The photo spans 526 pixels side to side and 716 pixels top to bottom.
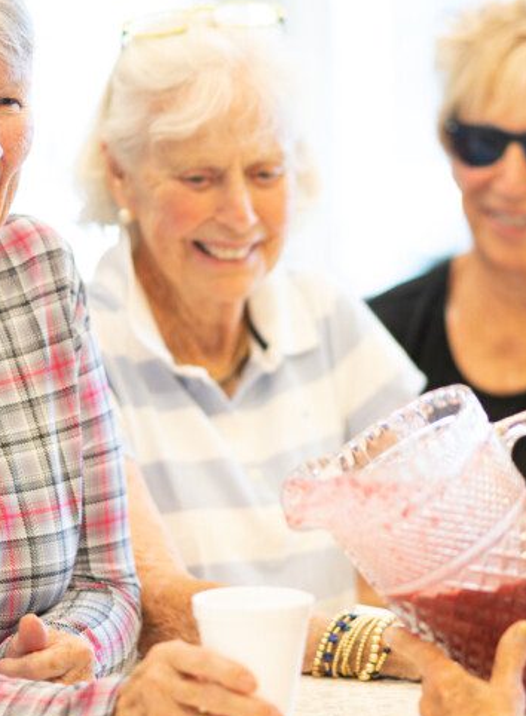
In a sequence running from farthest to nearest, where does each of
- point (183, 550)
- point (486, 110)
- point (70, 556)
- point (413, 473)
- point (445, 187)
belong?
1. point (445, 187)
2. point (486, 110)
3. point (183, 550)
4. point (70, 556)
5. point (413, 473)

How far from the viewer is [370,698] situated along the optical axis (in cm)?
175

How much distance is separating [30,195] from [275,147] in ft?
7.09

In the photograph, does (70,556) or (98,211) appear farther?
(98,211)

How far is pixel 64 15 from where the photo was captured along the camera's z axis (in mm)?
4724

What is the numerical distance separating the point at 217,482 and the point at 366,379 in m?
0.33

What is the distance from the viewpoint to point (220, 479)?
258 centimetres

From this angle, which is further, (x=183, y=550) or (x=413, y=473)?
(x=183, y=550)

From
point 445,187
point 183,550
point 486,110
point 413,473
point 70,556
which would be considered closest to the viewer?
point 413,473

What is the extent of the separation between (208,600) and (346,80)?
13.2 feet

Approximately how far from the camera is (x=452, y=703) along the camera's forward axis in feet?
4.54

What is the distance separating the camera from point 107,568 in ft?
6.48

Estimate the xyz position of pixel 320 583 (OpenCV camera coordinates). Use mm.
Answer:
(88, 345, 2602)

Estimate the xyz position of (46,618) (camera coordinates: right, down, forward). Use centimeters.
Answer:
(-24, 28, 186)

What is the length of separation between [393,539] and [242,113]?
4.54 ft

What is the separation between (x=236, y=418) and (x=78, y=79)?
226cm

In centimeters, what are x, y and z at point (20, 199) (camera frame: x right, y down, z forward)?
(-67, -43, 470)

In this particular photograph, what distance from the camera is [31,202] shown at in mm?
4751

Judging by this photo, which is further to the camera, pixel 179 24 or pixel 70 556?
pixel 179 24

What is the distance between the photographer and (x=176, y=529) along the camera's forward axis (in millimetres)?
2536

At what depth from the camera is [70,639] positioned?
1.76 m

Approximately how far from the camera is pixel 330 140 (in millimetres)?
5151

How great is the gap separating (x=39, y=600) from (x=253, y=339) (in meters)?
0.94
